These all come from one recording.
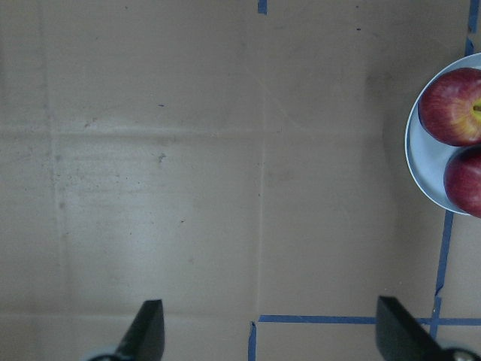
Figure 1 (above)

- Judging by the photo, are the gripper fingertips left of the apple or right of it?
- Left
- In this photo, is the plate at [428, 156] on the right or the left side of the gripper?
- Right
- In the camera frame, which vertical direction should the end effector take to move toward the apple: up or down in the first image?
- Up
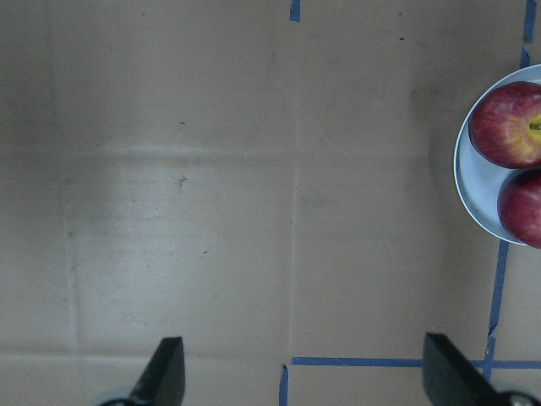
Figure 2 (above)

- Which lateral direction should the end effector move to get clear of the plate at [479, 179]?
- Left
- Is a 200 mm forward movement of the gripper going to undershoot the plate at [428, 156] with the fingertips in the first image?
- Yes
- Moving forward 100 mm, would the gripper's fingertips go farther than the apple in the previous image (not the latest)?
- No
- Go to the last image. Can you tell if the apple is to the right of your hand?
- Yes
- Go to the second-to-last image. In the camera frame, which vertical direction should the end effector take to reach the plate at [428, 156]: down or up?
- Up
